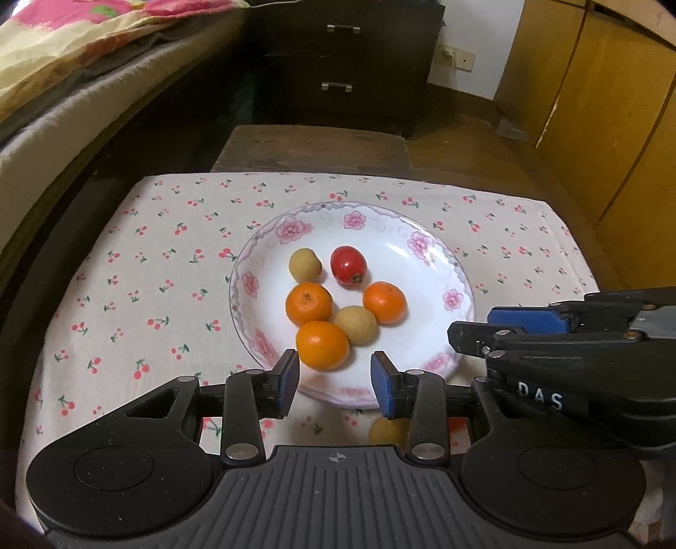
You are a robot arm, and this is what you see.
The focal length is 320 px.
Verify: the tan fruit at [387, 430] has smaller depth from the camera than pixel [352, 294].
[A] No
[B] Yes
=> B
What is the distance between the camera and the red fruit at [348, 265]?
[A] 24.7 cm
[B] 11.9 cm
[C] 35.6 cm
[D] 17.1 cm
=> A
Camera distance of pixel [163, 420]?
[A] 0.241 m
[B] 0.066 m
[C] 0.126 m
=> B
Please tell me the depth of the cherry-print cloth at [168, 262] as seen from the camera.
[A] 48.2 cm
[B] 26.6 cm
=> B
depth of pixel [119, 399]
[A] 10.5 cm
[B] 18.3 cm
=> B
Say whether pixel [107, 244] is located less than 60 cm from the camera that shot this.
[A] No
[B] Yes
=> B
